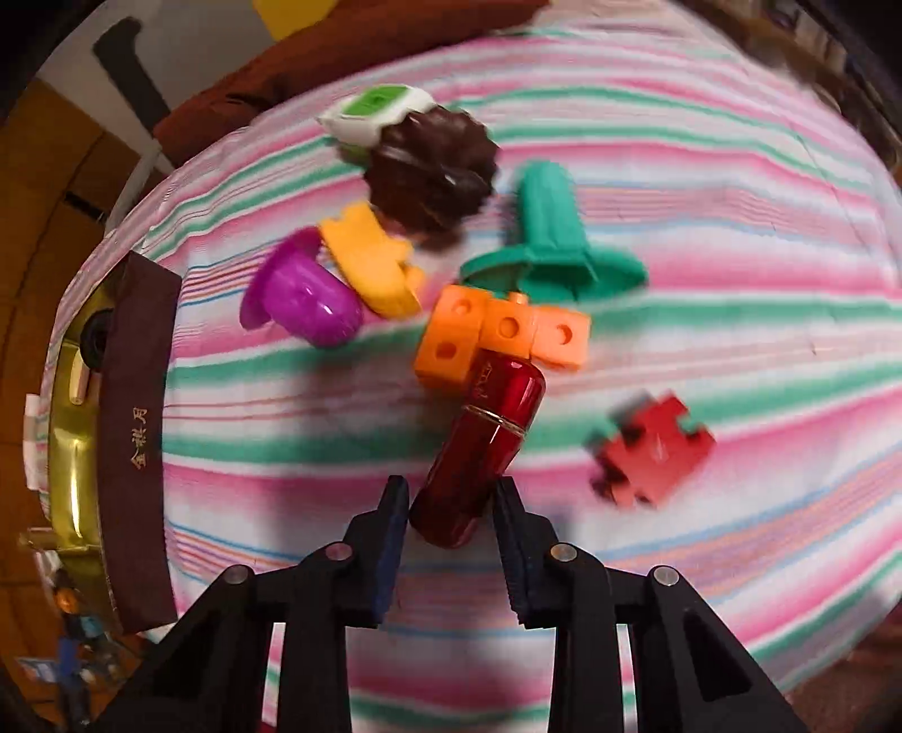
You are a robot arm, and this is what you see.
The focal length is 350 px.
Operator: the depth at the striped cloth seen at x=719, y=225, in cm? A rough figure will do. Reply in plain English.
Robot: The striped cloth seen at x=719, y=225 lies at roughly 12 cm from the camera.
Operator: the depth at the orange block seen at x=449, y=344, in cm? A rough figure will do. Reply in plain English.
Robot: The orange block seen at x=449, y=344 lies at roughly 12 cm from the camera.
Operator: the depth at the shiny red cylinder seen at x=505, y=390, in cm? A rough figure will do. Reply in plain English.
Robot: The shiny red cylinder seen at x=505, y=390 lies at roughly 10 cm from the camera.
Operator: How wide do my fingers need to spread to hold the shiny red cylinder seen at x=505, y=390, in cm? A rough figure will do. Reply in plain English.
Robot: A gripper closing on the shiny red cylinder seen at x=505, y=390 needs an opening of about 2 cm.
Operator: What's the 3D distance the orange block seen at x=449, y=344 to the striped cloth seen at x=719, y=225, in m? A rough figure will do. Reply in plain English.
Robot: The distance of the orange block seen at x=449, y=344 from the striped cloth seen at x=719, y=225 is about 0.16 m.
